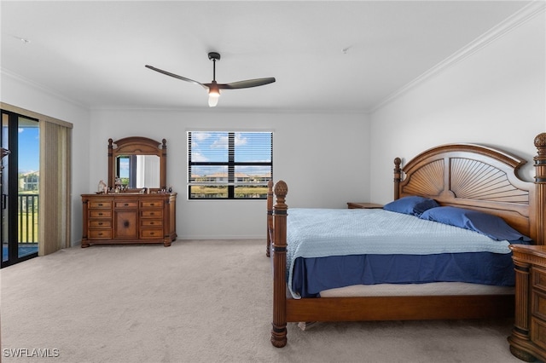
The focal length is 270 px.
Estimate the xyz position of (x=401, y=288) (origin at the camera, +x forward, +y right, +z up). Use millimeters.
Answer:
(1993, 964, -804)

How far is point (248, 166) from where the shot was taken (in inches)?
208

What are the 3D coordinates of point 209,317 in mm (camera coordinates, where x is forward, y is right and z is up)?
(2301, -551, -1180)

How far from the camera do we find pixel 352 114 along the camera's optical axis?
5254 millimetres

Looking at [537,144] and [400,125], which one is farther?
[400,125]

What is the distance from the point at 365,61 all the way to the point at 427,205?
185 cm

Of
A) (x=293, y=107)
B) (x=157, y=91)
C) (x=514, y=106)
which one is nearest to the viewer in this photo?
(x=514, y=106)

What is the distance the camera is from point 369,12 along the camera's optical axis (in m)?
2.15

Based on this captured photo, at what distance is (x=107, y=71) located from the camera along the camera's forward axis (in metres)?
3.32

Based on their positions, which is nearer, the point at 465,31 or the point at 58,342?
the point at 58,342

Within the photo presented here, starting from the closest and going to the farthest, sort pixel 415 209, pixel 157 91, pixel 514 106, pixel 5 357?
pixel 5 357 < pixel 514 106 < pixel 415 209 < pixel 157 91

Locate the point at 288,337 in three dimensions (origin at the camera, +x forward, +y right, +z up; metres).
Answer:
(2.03, 0.12, -1.19)

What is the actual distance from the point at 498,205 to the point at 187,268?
3482 mm

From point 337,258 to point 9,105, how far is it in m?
4.42

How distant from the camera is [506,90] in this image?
7.96ft

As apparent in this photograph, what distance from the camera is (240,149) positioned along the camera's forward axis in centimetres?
526

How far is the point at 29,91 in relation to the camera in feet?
12.2

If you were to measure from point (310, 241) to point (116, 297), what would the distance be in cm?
208

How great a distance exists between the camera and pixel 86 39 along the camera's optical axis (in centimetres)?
256

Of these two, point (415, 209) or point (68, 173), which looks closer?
point (415, 209)

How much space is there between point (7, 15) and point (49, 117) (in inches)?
89.1

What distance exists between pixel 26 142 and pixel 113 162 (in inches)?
49.3

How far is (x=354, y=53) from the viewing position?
9.33 ft
